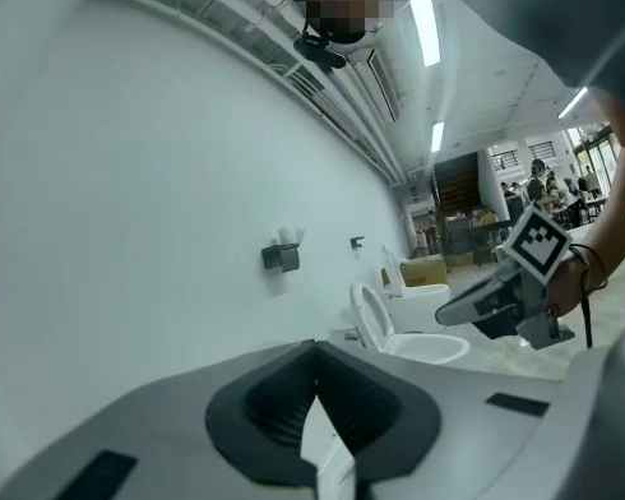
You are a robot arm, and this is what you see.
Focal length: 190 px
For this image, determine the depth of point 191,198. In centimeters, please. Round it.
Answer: Roughly 67 cm.
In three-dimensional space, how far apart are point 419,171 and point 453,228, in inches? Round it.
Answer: Roughly 63 in.
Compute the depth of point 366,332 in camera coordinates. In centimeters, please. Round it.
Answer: Roughly 91 cm.
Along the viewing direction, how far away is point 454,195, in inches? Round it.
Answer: Roughly 147 in.
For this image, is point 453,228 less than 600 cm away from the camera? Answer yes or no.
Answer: Yes.
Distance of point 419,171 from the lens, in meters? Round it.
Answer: Roughly 4.04 m.
